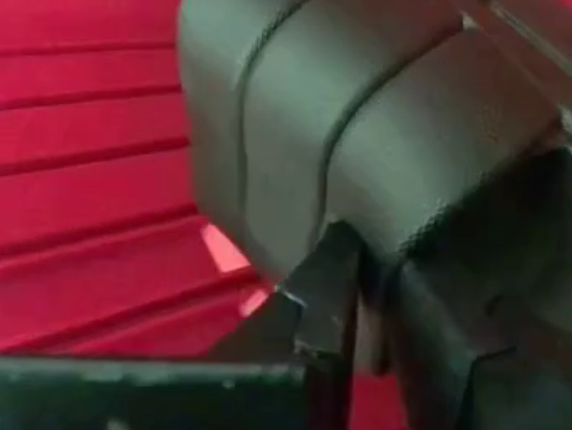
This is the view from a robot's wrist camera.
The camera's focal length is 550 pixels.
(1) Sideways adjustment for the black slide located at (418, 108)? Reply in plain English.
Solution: Lining my fingers up with the black slide takes a sideways move of 0.8 cm right.
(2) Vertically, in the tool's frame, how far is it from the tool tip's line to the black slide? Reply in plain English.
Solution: In gripper coordinates, the vertical delta from the gripper's pointing axis to the black slide is 3.0 cm up.
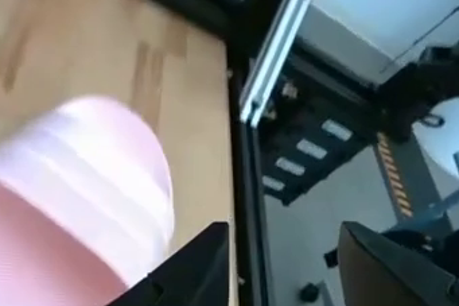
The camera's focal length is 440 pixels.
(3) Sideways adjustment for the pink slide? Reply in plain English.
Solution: Lining my fingers up with the pink slide takes a sideways move of 9.3 cm left.
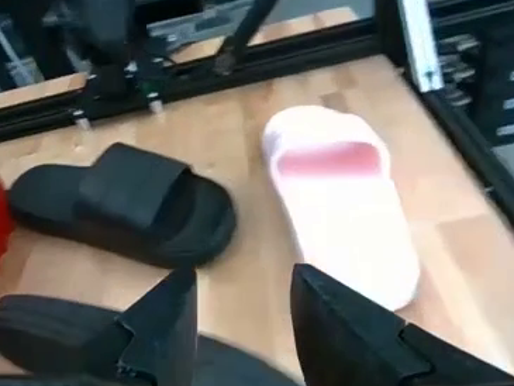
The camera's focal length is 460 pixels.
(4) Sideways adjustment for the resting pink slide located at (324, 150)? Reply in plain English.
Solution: Lining my fingers up with the resting pink slide located at (324, 150) takes a sideways move of 10.3 cm right.
